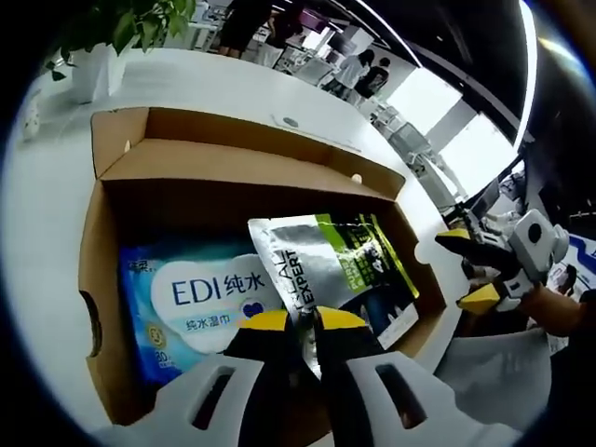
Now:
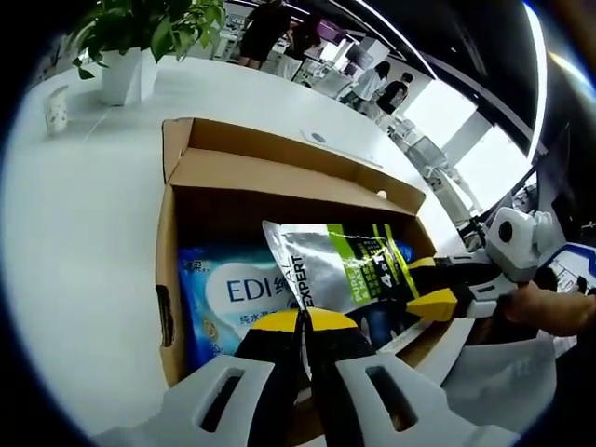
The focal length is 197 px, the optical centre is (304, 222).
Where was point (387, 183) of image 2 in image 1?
[363, 167]
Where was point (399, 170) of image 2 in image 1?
[378, 155]
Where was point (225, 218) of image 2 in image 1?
[163, 212]
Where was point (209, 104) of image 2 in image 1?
[175, 93]
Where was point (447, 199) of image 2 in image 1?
[431, 186]
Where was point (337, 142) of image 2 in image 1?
[312, 126]
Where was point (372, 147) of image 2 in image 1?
[352, 133]
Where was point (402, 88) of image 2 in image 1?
[381, 73]
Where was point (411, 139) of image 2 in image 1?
[394, 125]
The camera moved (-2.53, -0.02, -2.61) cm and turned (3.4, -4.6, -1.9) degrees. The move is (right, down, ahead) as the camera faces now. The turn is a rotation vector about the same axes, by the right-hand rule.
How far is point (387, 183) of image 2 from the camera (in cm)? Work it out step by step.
In image 1: (363, 167)
Lens distortion: too large to triangulate
Estimated depth ≈ 30.5 cm
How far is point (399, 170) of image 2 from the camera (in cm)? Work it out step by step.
In image 1: (378, 155)
Lens distortion: too large to triangulate
Estimated depth ≈ 66.8 cm
